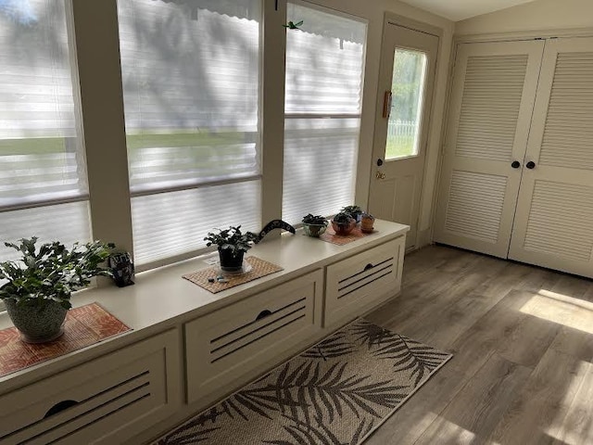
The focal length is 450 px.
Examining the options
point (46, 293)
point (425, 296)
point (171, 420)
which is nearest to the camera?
point (46, 293)

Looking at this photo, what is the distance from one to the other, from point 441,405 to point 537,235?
2357 mm

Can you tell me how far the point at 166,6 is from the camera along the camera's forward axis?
1.98 metres

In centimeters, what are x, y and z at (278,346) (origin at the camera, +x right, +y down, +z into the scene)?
(-9, 63, 230)

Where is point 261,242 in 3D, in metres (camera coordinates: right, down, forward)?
(-0.20, 0.12, 2.67)

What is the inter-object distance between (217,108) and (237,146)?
0.24m

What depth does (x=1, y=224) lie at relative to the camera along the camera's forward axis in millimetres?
1682

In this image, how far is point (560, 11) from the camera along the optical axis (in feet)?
11.3

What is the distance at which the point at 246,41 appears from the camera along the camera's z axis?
234cm

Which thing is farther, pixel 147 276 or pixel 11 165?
pixel 147 276

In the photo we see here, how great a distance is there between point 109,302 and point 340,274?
1260 millimetres

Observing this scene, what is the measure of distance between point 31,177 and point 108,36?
625 millimetres

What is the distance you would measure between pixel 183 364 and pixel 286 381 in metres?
0.59

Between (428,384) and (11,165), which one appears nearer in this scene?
(11,165)

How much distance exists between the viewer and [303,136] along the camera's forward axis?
110 inches

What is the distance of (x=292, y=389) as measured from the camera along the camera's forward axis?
7.17 ft

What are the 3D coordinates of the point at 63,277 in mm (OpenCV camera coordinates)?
(-788, 187, 1539)

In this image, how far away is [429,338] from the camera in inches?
107

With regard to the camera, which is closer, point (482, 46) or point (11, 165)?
point (11, 165)

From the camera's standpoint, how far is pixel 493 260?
409cm

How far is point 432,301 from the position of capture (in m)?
3.21

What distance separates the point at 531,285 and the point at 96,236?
3.19m

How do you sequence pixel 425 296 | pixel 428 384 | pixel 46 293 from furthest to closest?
pixel 425 296, pixel 428 384, pixel 46 293
